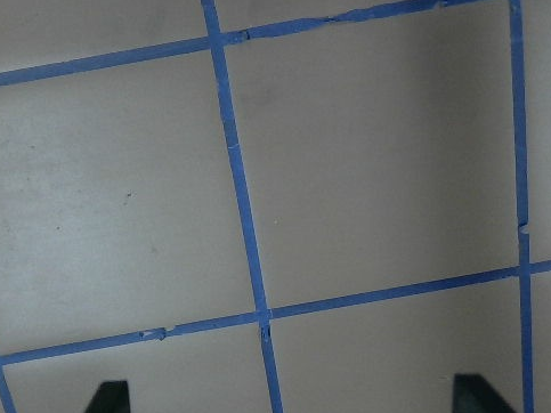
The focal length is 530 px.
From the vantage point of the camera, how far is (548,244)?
1.583 ft

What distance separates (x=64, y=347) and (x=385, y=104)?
1.162ft

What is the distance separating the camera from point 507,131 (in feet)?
1.478

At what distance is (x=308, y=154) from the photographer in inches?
17.42

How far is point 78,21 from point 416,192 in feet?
1.016

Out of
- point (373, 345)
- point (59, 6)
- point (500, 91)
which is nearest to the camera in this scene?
point (59, 6)

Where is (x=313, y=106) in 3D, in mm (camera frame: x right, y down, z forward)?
(31, -82, 432)

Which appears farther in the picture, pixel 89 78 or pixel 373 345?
pixel 373 345

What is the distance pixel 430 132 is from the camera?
0.446m

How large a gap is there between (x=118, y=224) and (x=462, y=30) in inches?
12.78

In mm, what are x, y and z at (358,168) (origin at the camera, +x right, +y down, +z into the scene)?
(70, -32, 449)

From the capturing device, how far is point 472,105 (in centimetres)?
44.2

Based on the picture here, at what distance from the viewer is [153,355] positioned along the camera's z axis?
1.584ft

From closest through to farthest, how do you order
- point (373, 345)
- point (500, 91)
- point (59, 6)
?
point (59, 6)
point (500, 91)
point (373, 345)

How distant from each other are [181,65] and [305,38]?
100mm

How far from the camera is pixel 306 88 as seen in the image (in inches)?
16.83

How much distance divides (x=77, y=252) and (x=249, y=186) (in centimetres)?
16.0

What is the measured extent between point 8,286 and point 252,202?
22.6 cm

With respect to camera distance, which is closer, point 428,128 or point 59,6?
point 59,6

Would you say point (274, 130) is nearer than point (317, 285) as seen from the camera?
Yes

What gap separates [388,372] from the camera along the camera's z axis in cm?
50.7

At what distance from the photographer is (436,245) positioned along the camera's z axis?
475 mm

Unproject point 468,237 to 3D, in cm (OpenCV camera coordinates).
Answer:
(17.0, 2.8, 47.5)
